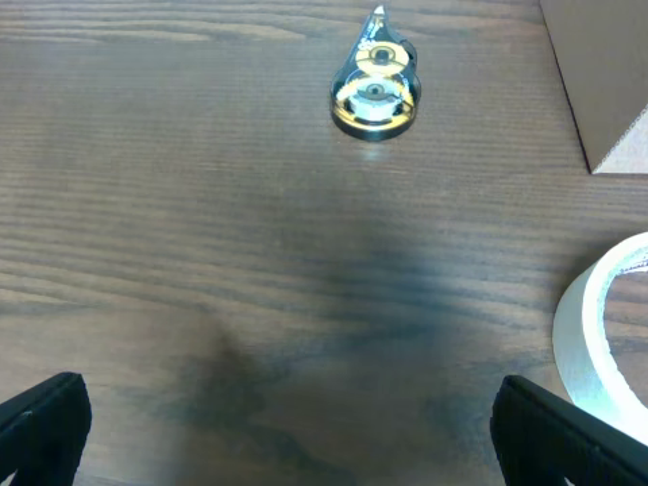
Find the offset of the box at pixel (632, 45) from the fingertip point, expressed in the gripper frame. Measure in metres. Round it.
0.14m right; 0.07m up; 0.12m forward
